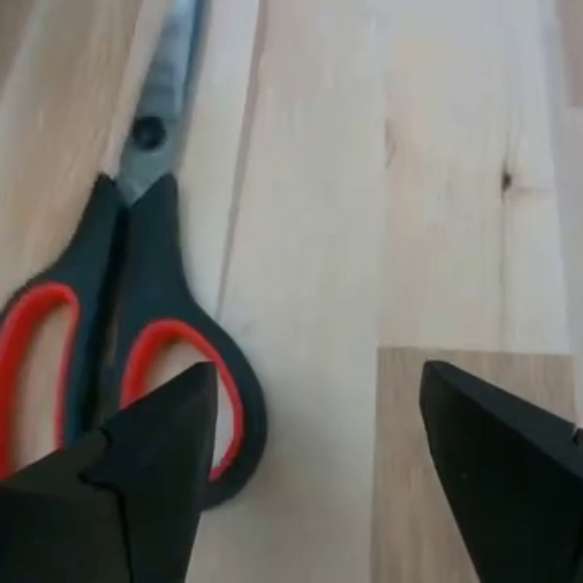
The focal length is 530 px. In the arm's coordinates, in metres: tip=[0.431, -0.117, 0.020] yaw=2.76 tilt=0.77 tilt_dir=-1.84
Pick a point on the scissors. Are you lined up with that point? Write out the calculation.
Scissors: pixel (115, 276)
Spot straight below the gripper: (327, 409)
Gap right in the image ≈ -0.058 m
Gap up in the image ≈ 0.039 m
Image right, in the arm's axes = (cos(yaw), sin(yaw)) = (cos(2.76), sin(2.76)) = (-0.928, 0.372)
Image up, in the arm's axes = (-sin(yaw), cos(yaw)) = (-0.372, -0.928)
Move = gap right × image right + gap up × image up = -0.058 × (-0.928, 0.372) + 0.039 × (-0.372, -0.928) = (0.039, -0.058) m
Goal = tip + move = (0.431, -0.117) + (0.039, -0.058) = (0.470, -0.175) m
Length of the move = √(0.039² + (-0.058)²) = 0.070 m
Lined up (within 0.02 m)? 0.070 ≥ 0.02, so no
